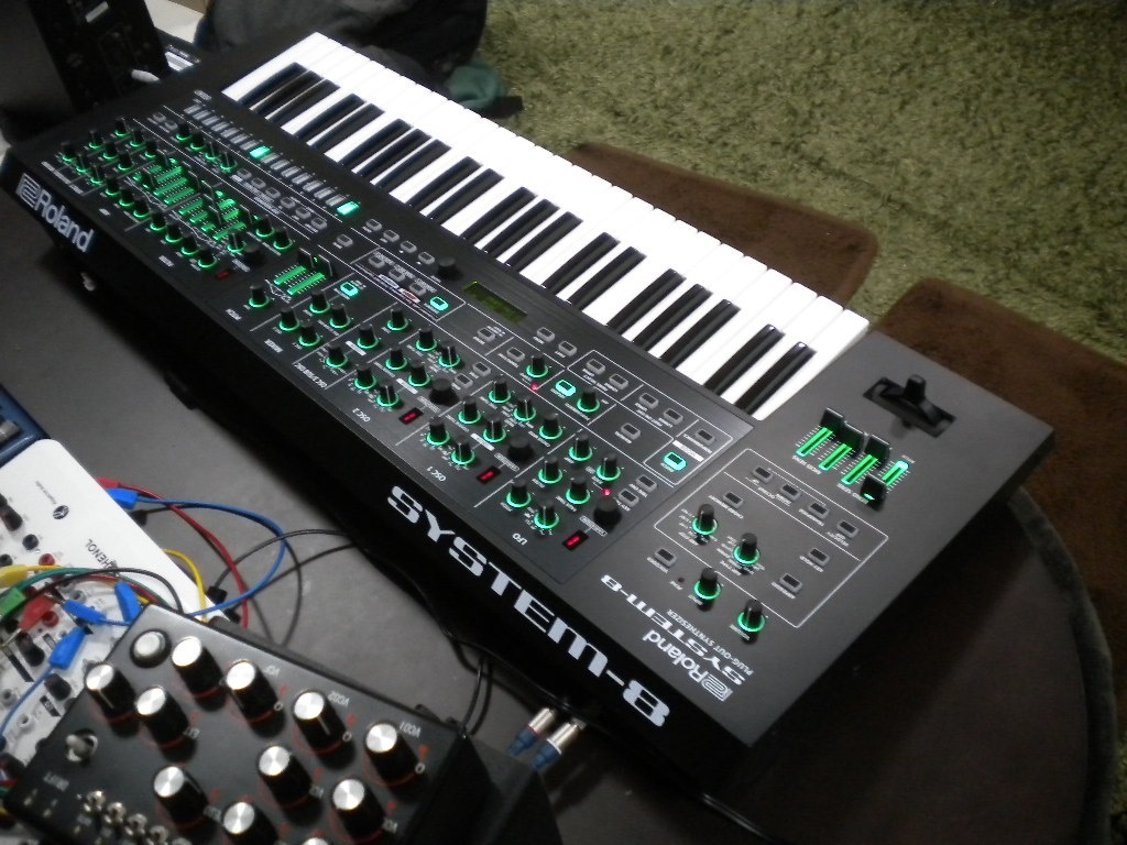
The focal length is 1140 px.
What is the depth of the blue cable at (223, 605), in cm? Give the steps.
Edge pixels: (115, 489), (230, 610)
Physical span ≈ 11.6 cm
Span in pixels = √((230 - 115)² + (610 - 489)²) = 167 px
Depth = focal length × physical span / span in pixels = 1140 × 11.6 / 167 = 79.2 cm
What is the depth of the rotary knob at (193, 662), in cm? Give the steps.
Edge pixels: (178, 641), (214, 692)
Physical span ≈ 3.2 cm
Span in pixels = √((214 - 178)² + (692 - 641)²) = 62 px
Depth = focal length × physical span / span in pixels = 1140 × 3.2 / 62 = 58.8 cm
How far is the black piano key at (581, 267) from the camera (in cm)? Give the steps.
Edge pixels: (547, 290), (611, 236)
Physical span ≈ 6.7 cm
Span in pixels = √((611 - 547)² + (290 - 236)²) = 84 px
Depth = focal length × physical span / span in pixels = 1140 × 6.7 / 84 = 90.9 cm
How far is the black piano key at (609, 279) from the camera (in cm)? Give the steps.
Edge pixels: (572, 305), (638, 251)
Physical span ≈ 6.6 cm
Span in pixels = √((638 - 572)² + (305 - 251)²) = 85 px
Depth = focal length × physical span / span in pixels = 1140 × 6.6 / 85 = 88.5 cm
